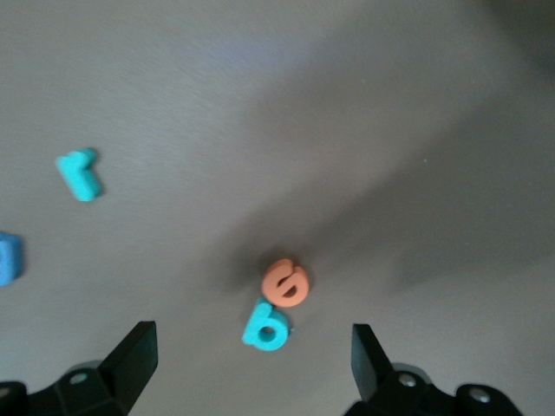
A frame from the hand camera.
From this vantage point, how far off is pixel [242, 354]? That's 21.5 centimeters.
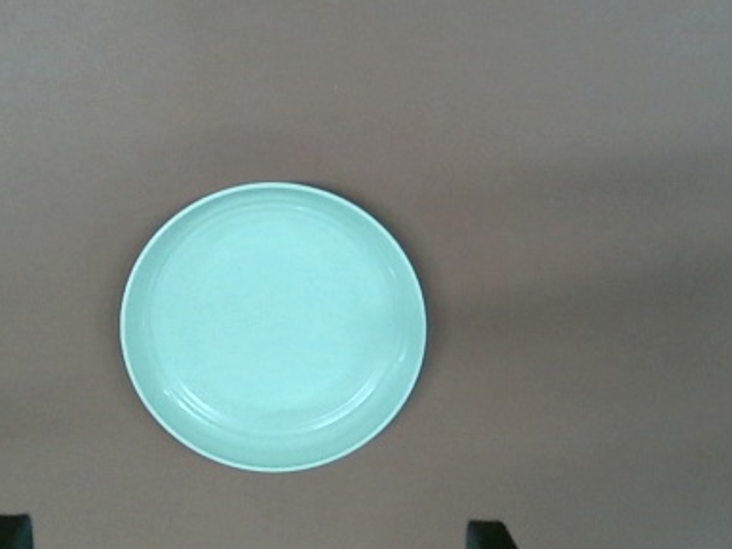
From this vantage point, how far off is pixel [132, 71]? That's 44.9 centimeters.
